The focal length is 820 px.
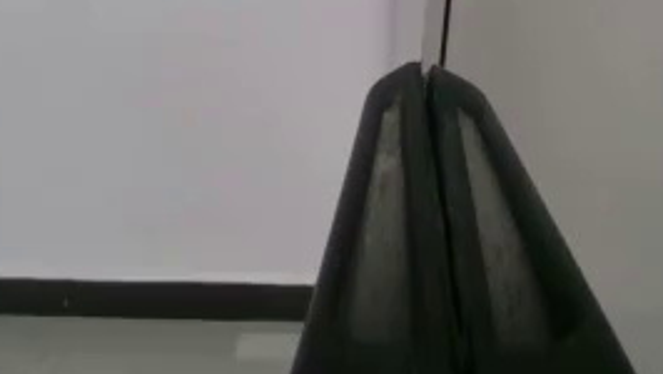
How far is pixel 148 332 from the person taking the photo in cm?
100.5

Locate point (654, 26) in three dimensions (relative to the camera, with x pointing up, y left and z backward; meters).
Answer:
(0.078, -0.156, -0.379)

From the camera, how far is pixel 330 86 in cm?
76.2

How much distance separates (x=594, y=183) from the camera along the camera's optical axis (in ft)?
1.49

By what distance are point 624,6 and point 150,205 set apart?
0.62 m

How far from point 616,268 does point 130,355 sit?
654 millimetres

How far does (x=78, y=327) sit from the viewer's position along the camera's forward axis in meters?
1.01

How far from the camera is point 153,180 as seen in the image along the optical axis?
2.816 feet

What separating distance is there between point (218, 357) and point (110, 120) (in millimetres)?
338

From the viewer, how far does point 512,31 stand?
1.242 feet

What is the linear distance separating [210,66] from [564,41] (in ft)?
1.42

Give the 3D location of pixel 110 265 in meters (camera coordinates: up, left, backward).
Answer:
(-0.091, 0.260, -0.959)

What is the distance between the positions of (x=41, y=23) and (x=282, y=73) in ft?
0.73

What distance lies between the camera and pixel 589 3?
36.9 centimetres

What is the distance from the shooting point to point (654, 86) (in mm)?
405

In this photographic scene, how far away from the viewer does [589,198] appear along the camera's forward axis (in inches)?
18.33

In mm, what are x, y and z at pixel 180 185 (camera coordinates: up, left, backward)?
(3, 162, -864)

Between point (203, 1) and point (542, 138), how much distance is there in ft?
1.25
